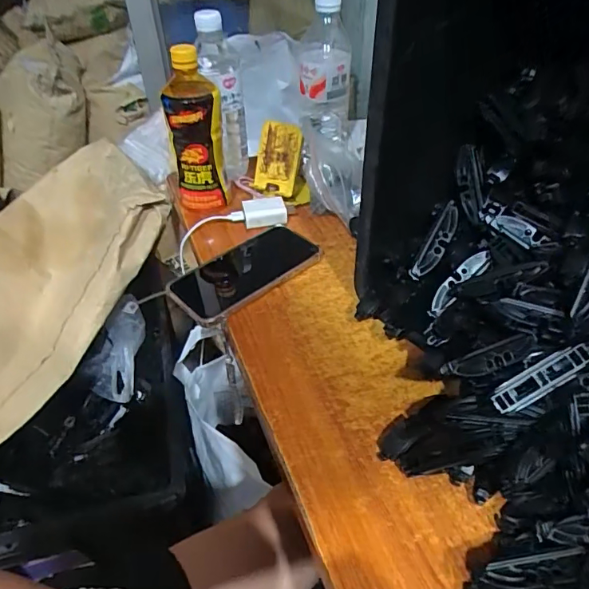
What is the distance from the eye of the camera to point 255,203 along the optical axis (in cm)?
60.5

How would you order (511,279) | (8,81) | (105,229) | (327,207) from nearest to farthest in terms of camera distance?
(511,279), (327,207), (105,229), (8,81)

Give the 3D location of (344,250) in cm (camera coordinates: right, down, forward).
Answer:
(6.0, -5.3, 56.2)

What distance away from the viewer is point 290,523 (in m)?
0.486

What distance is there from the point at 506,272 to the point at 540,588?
0.716 ft

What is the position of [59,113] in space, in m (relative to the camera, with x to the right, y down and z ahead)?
(-0.607, -0.467, 1.207)

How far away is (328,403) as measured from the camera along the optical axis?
0.400 m

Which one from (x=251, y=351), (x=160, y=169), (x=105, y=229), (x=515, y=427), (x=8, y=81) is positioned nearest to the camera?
(x=515, y=427)

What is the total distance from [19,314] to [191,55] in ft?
1.561

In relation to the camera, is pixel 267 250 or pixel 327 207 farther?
pixel 267 250

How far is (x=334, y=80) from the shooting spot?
0.626 meters

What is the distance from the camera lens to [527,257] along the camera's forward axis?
0.380m

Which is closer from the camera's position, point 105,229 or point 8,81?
point 105,229

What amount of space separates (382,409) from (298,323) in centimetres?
12.4

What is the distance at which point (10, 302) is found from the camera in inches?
28.18

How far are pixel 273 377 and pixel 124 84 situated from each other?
1174mm

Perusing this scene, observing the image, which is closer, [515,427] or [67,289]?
[515,427]

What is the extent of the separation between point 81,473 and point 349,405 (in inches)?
20.34

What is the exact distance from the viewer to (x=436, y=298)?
16.41 inches

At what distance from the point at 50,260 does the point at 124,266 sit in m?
0.165

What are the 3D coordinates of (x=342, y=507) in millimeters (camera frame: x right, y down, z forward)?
(35, 152, 335)

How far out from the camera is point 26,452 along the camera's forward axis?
2.398 feet

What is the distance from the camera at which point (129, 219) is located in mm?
714
